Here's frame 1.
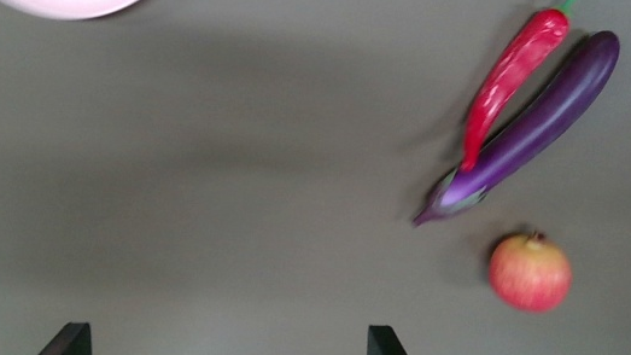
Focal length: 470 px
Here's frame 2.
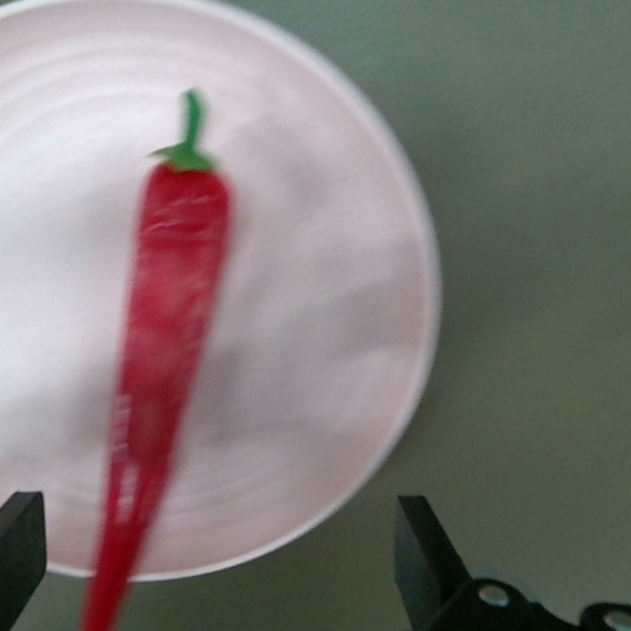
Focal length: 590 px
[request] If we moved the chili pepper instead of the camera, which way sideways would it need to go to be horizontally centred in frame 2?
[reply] right
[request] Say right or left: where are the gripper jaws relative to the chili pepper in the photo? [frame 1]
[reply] left
